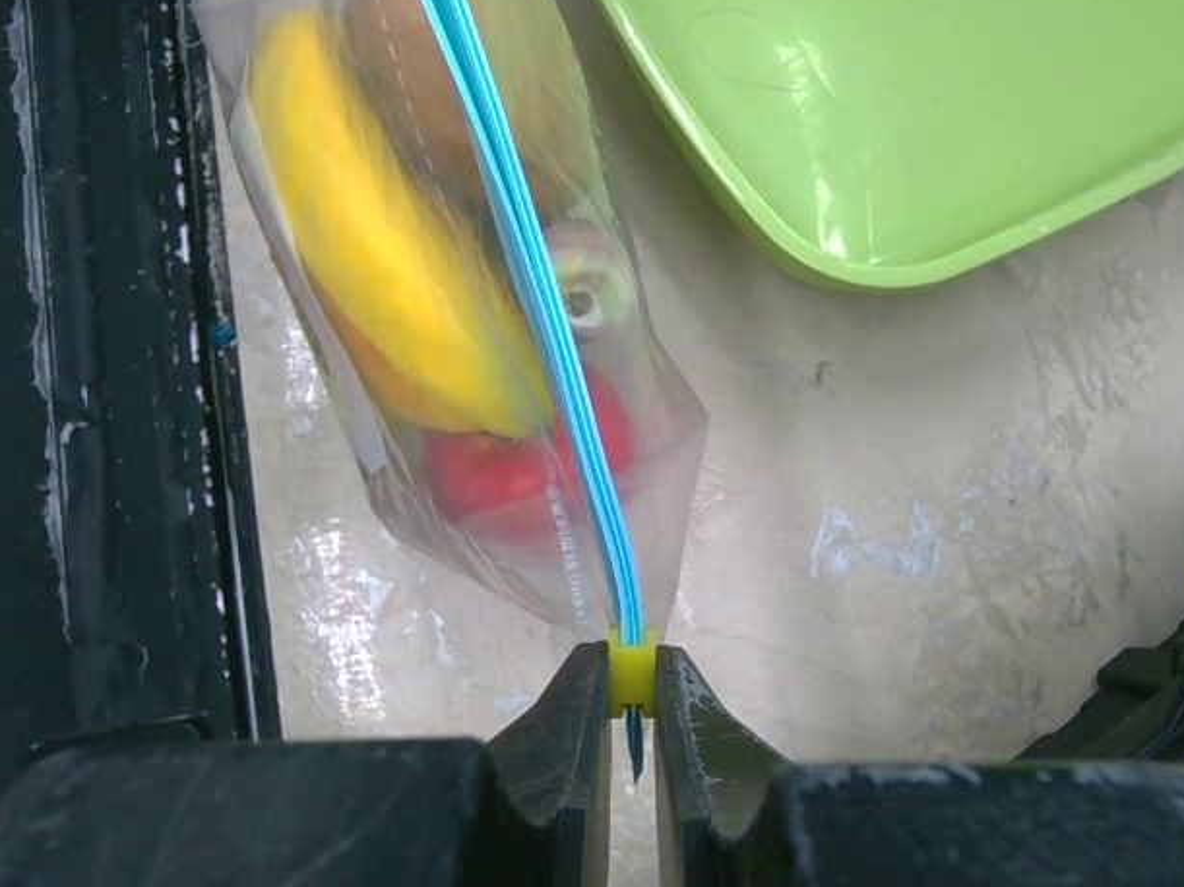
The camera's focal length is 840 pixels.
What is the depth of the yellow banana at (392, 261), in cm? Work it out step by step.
Real size: about 12.6 cm
Edge pixels: (262, 32), (489, 431)
Size in pixels = sqrt((489 - 262)^2 + (431 - 32)^2) = 459 px
Depth = focal length * real size / size in pixels = 840 * 12.6 / 459 = 23.1 cm
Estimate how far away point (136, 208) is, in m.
0.37
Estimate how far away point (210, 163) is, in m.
0.38
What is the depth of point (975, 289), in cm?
39.4
